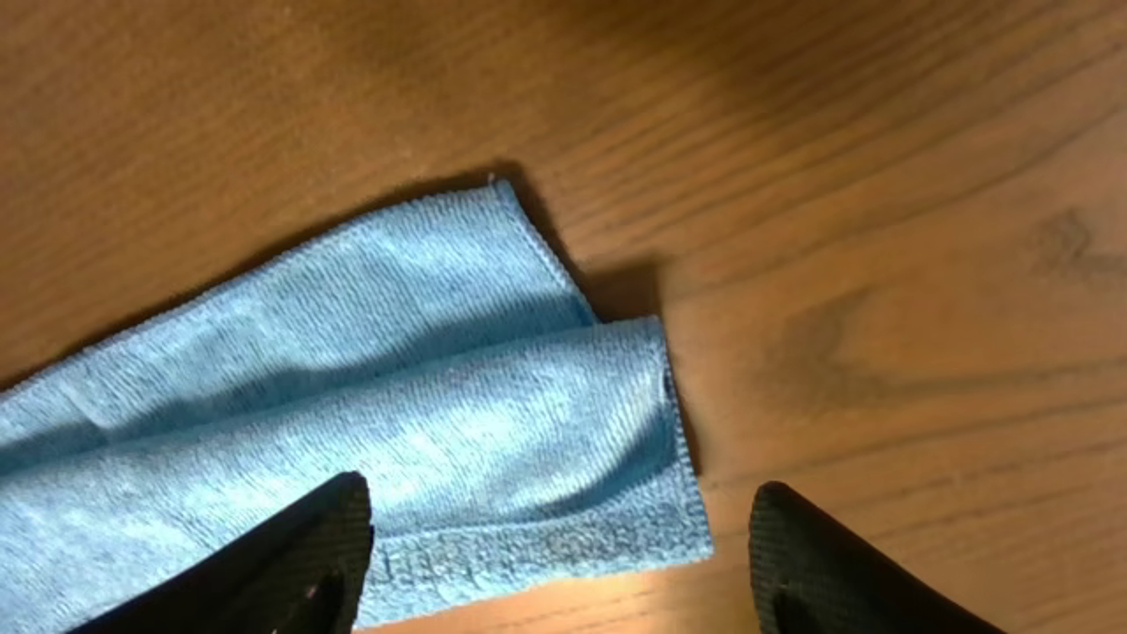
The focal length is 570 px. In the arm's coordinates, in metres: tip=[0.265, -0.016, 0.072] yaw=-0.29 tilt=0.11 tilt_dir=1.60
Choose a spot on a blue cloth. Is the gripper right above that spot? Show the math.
Blue cloth: pixel (405, 358)
Spot straight below the gripper: (567, 369)
Offset right in the picture ≈ -0.050 m
Offset up in the picture ≈ -0.005 m
Picture right, in the arm's axes = (cos(yaw), sin(yaw)) = (cos(-0.29), sin(-0.29)) = (0.958, -0.286)
Picture up, in the arm's axes = (-sin(yaw), cos(yaw)) = (0.286, 0.958)
Move = offset right * picture right + offset up * picture up = -0.050 * (0.958, -0.286) + (-0.005) * (0.286, 0.958) = (-0.049, 0.010) m
New position = tip + move = (0.265, -0.016) + (-0.049, 0.010) = (0.216, -0.006) m
Distance to move = sqrt((-0.049)^2 + 0.010^2) = 0.050 m
Lined up (within 0.02 m)? 0.050 >= 0.02, so no
